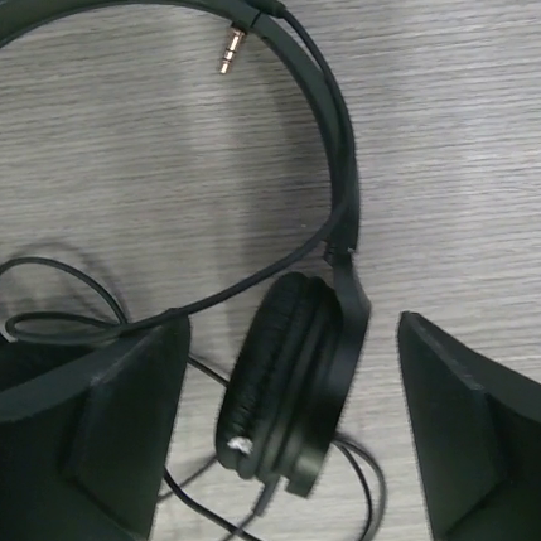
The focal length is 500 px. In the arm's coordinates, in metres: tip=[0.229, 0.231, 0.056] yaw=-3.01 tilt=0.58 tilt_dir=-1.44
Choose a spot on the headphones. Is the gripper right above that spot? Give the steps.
Headphones: at (296, 361)
Going straight down, the gripper lands at: (291, 326)
Offset right in the image ≈ 0.002 m
Offset up in the image ≈ -0.003 m
Image right, in the arm's axes = (cos(yaw), sin(yaw)) = (cos(-3.01), sin(-3.01)) = (-0.991, -0.131)
Image up, in the arm's axes = (-sin(yaw), cos(yaw)) = (0.131, -0.991)
Move = offset right × image right + offset up × image up = 0.002 × (-0.991, -0.131) + (-0.003) × (0.131, -0.991) = (-0.002, 0.003) m
Goal = tip + move = (0.229, 0.231) + (-0.002, 0.003) = (0.227, 0.234) m
Distance to move = √((-0.002)² + 0.003²) = 0.004 m
Lined up (within 0.02 m)? 0.004 < 0.02, so yes
